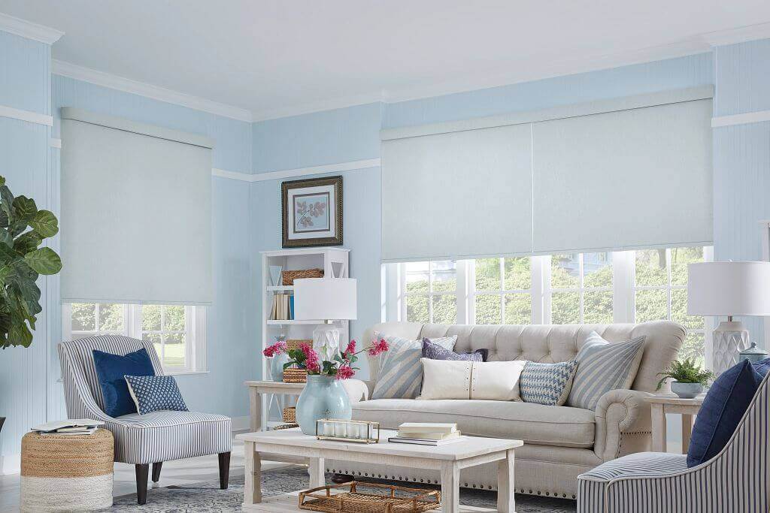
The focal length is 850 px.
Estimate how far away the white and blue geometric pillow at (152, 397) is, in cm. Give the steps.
Opposite edges: (124, 375), (188, 410)
Actual size ≈ 40.5 cm
Apparent size = √((188 − 124)² + (410 − 375)²) = 73 px
Depth = focal length × actual size / apparent size = 850 × 40.5 / 73 = 471.6 cm
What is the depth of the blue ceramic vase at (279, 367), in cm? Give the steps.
Opposite edges: (283, 353), (275, 381)
Actual size ≈ 19.7 cm
Apparent size = √((283 − 275)² + (381 − 353)²) = 29 px
Depth = focal length × actual size / apparent size = 850 × 19.7 / 29 = 577.4 cm
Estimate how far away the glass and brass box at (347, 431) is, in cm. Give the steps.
Opposite edges: (316, 429), (379, 433)
Actual size ≈ 28.1 cm
Apparent size = √((379 − 316)² + (433 − 429)²) = 63 px
Depth = focal length × actual size / apparent size = 850 × 28.1 / 63 = 379.1 cm
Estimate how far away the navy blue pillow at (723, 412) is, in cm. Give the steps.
Opposite edges: (750, 361), (689, 467)
Actual size ≈ 39.7 cm
Apparent size = √((750 − 689)² + (467 − 361)²) = 122 px
Depth = focal length × actual size / apparent size = 850 × 39.7 / 122 = 276.6 cm
